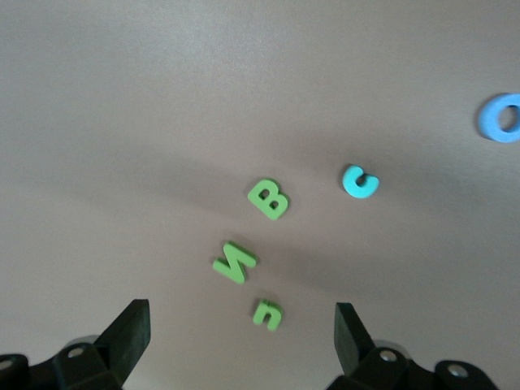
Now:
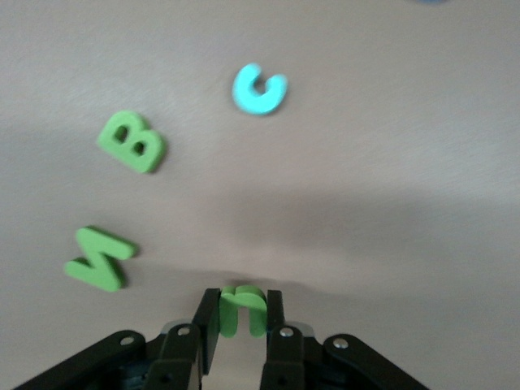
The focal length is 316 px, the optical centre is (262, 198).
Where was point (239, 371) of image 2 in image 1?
[305, 340]
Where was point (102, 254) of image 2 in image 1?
[238, 262]
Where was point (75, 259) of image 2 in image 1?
[221, 261]
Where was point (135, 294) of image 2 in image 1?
[251, 286]
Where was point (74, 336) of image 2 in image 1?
[209, 301]
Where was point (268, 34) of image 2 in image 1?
[375, 149]
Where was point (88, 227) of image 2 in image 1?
[230, 243]
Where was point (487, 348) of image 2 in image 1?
[467, 361]
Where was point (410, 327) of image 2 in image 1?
[420, 339]
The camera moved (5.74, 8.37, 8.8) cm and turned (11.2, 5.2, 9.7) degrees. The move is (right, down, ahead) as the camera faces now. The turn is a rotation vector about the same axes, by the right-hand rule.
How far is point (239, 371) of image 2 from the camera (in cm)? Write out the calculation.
In image 1: (305, 340)
Lens distortion: small
Without the rotation = (305, 340) rotated by (-11.2, -5.2, -9.7) degrees = (311, 412)
Shift in x = 311 - 239 = 72 px
Pixels from centre = 311 - 262 = 49 px
Depth = (focal length · move right - pixels from centre · move ahead) / shift = (316 · 5.74 - 49 · 8.8) / 72 = (1813.84 - 431.2) / 72 = 1382.64 / 72 = 19.2 cm
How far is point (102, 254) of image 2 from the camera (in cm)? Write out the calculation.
In image 1: (238, 262)
Lens distortion: small
Without the rotation = (238, 262) rotated by (-11.2, -5.2, -9.7) degrees = (224, 337)
Shift in x = 224 - 102 = 122 px
Pixels from centre = 224 - 262 = -38 px
Depth = (focal length · move right - pixels from centre · move ahead) / shift = (316 · 5.74 - (-38) · 8.8) / 122 = (1813.84 - (-334.4)) / 122 = 2148.24 / 122 = 17.6 cm
